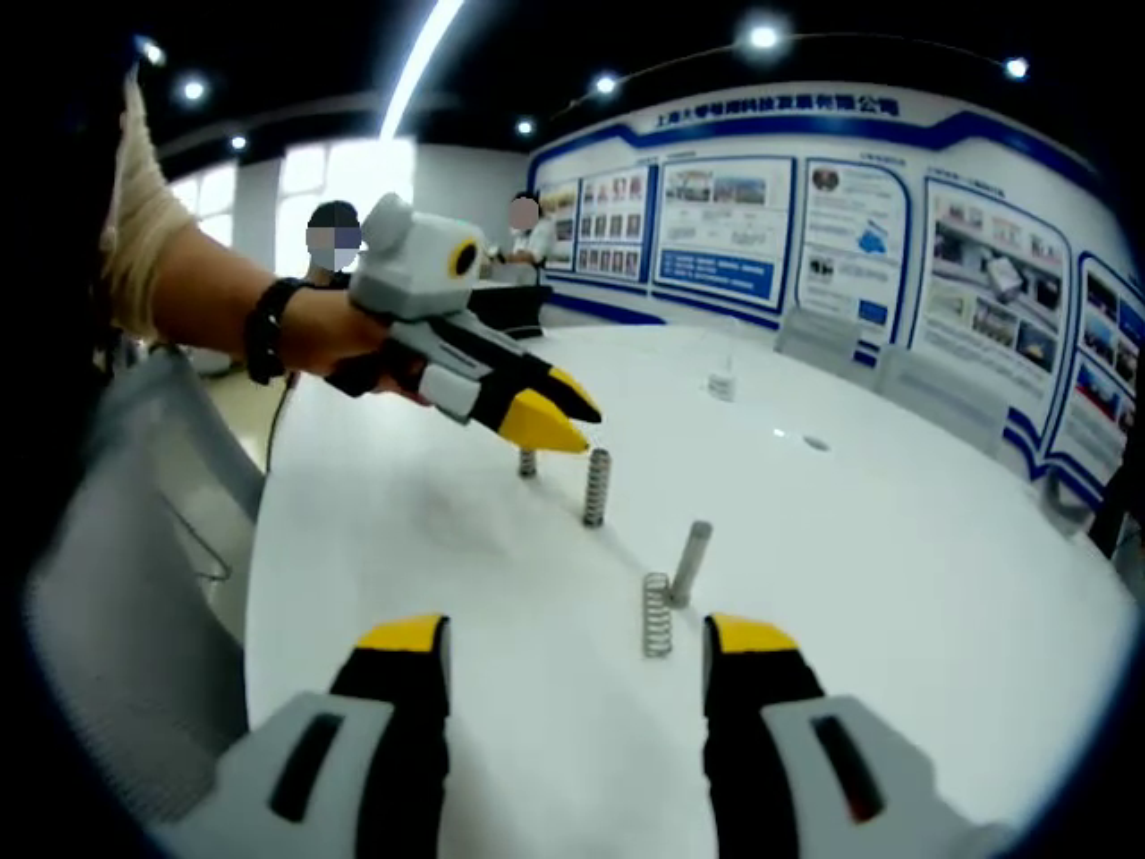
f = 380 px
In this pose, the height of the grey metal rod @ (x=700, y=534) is 5.6 cm.
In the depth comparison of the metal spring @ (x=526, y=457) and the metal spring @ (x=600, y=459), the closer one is the metal spring @ (x=600, y=459).
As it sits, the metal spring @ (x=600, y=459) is 5.5 cm tall.
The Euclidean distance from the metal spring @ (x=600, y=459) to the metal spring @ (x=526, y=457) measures 8.9 cm.
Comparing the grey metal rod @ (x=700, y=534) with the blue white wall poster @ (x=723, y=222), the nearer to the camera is the grey metal rod.
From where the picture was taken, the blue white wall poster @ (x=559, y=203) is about 363.0 cm away.
